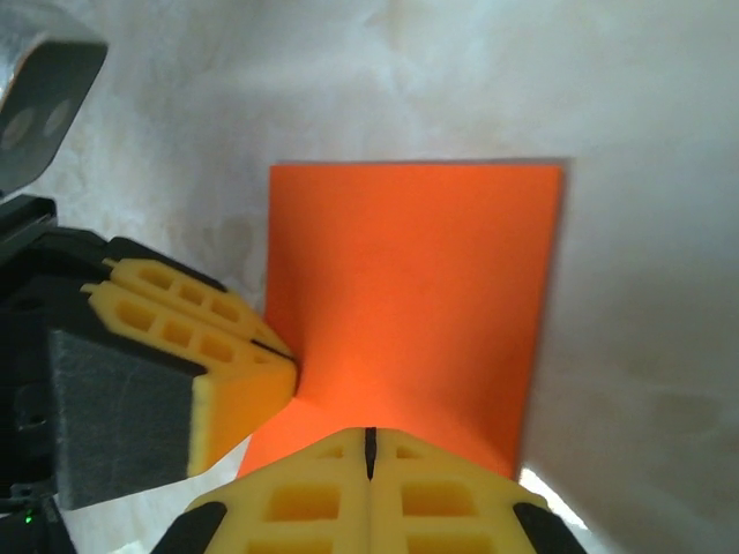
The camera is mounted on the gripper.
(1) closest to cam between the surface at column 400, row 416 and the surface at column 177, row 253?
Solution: surface at column 400, row 416
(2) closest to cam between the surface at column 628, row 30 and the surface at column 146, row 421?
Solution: surface at column 628, row 30
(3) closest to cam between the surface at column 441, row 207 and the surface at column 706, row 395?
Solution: surface at column 706, row 395
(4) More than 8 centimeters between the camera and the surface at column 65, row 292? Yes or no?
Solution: yes
